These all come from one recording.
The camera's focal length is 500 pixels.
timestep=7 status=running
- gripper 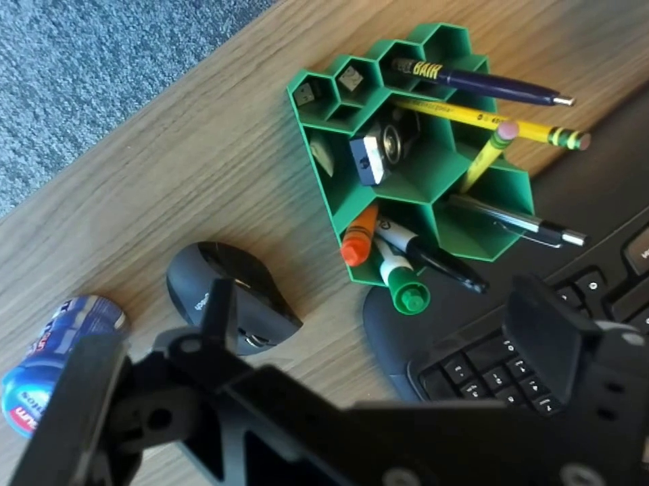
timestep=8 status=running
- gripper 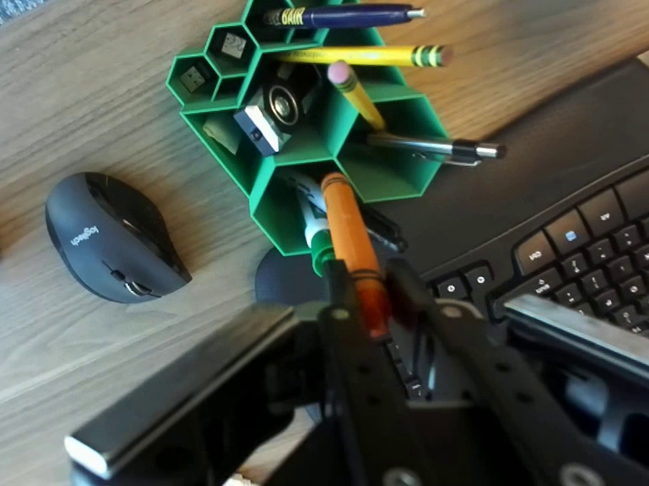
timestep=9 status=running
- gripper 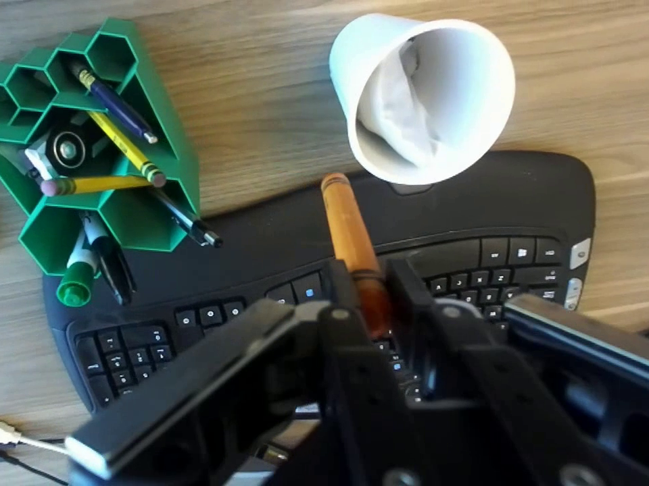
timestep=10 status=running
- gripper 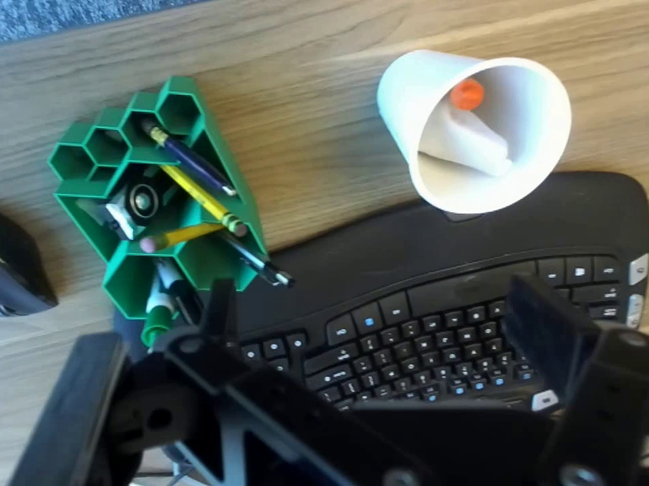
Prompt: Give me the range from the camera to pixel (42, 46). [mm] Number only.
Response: 299

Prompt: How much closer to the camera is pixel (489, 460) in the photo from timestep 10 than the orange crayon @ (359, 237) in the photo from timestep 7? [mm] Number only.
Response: 163

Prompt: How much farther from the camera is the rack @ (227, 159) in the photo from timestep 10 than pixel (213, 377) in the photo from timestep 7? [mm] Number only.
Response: 215

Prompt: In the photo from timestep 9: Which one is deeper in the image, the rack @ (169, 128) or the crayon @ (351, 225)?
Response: rack

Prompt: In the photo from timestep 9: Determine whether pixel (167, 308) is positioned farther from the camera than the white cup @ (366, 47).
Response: yes

